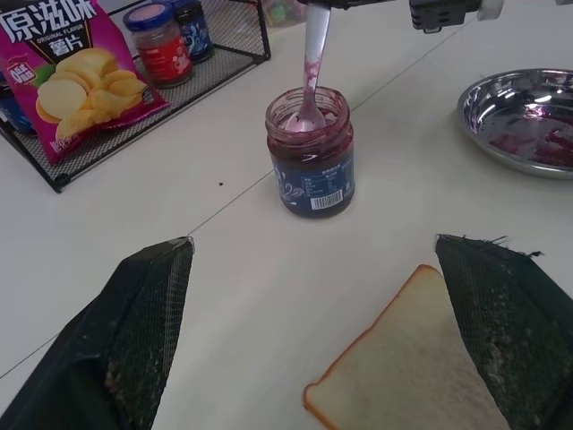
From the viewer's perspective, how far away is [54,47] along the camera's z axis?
0.994ft

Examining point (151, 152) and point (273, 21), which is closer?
point (151, 152)

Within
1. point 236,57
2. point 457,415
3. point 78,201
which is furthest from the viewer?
point 236,57

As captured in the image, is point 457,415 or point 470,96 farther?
point 470,96

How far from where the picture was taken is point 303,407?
0.182 m

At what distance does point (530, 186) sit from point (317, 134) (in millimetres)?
169

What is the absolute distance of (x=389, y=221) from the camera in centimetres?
25.6

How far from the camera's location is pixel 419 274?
0.209 meters

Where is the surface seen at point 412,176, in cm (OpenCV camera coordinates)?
(10.0, -3.1, 28.3)

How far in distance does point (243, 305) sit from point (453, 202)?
16.8 centimetres

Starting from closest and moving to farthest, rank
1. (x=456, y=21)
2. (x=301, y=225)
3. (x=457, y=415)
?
1. (x=457, y=415)
2. (x=456, y=21)
3. (x=301, y=225)

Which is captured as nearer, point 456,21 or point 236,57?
point 456,21

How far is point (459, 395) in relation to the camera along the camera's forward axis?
16.6 centimetres

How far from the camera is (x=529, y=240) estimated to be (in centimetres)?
22.8

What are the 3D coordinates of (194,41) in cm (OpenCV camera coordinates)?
(-12.0, -22.8, 46.0)

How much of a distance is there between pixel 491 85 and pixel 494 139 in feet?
0.185

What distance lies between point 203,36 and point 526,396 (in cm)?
50.7

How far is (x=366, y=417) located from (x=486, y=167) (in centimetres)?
21.1

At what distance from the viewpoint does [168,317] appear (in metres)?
0.080

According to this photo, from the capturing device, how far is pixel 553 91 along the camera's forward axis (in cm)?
30.3

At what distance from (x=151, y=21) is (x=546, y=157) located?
408 mm

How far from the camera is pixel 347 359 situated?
0.601ft

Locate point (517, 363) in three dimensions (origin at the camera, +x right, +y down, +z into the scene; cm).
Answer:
(4.4, 2.8, 6.7)
